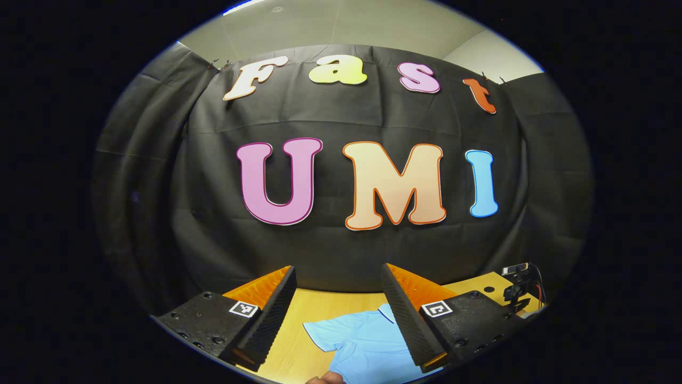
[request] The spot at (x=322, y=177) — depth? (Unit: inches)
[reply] 20.4
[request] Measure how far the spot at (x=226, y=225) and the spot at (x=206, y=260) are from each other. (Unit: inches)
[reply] 9.2
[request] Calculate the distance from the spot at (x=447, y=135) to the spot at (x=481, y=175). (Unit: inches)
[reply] 8.5
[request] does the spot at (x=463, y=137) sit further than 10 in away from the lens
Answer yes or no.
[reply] yes
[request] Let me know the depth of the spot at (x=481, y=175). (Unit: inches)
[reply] 18.6
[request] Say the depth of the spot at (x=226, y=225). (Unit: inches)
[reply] 21.2
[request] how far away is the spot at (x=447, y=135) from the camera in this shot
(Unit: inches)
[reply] 19.6
